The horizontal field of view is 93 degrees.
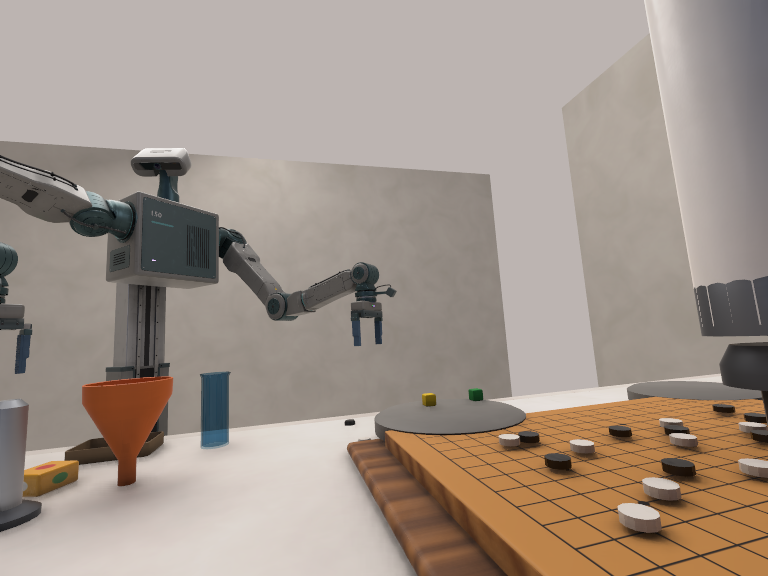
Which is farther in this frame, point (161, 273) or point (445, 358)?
point (445, 358)

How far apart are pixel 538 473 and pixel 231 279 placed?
383.7 centimetres

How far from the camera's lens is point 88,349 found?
3370mm

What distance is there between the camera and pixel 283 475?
1.716 ft

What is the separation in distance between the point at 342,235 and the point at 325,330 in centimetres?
108.8

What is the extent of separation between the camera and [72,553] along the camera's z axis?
349 millimetres

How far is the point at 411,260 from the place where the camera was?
4.320 metres

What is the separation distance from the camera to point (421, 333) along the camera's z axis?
4.221 metres

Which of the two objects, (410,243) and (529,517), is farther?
(410,243)

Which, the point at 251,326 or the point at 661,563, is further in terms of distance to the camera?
the point at 251,326

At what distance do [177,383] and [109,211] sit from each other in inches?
115.79

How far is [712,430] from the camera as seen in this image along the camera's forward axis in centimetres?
47.0

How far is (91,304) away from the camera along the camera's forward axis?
342.7 centimetres

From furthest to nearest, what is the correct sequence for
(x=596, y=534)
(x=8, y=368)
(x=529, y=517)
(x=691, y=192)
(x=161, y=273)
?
(x=8, y=368) → (x=161, y=273) → (x=691, y=192) → (x=529, y=517) → (x=596, y=534)

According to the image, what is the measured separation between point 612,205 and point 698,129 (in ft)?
9.826

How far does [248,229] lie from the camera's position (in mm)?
3892

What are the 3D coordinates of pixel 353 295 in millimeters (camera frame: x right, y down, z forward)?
(-341, 84, 4080)

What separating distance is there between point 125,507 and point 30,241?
13.844 ft

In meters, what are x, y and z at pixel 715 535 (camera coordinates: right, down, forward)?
(0.220, 0.165, 0.242)

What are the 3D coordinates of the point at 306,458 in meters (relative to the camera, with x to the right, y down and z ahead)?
(-0.126, 0.277, 0.593)

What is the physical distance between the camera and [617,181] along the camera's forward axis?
9.395 ft

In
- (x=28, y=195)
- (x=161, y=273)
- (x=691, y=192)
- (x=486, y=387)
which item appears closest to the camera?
(x=691, y=192)

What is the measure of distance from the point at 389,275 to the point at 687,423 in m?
3.747
